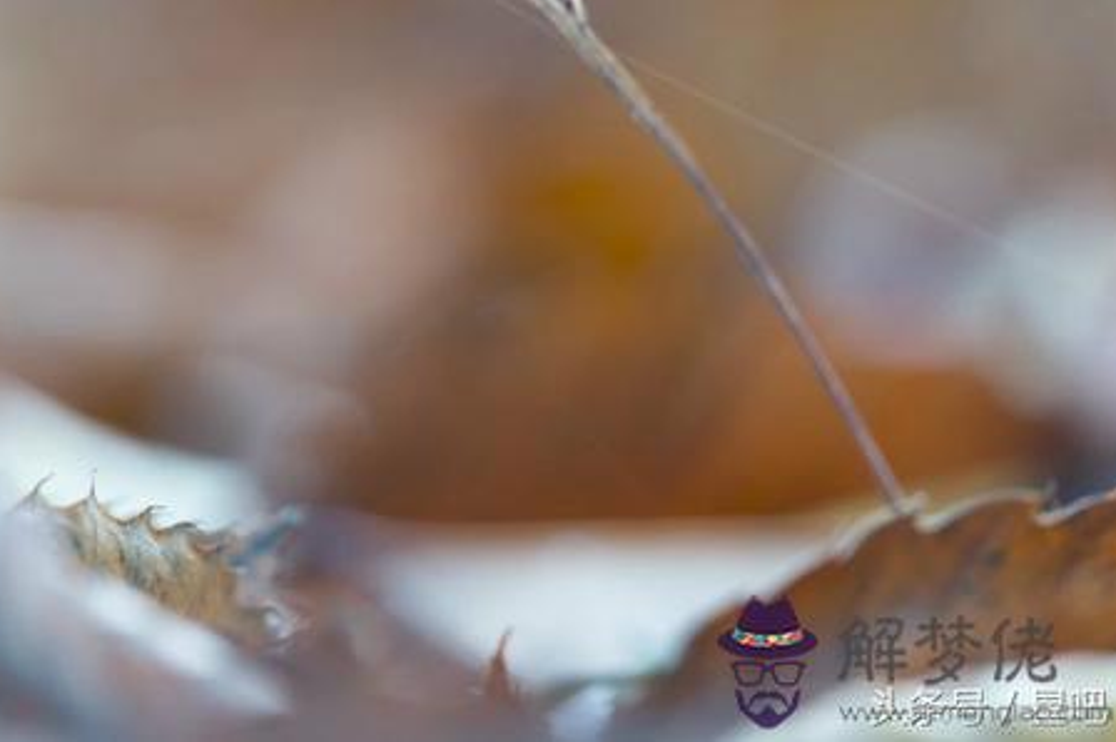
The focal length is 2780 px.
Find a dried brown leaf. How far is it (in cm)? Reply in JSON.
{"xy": [175, 568], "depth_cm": 26.3}
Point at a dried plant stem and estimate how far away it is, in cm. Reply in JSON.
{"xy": [609, 78], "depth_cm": 28.5}
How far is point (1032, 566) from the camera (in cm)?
28.5
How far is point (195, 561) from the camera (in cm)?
26.6
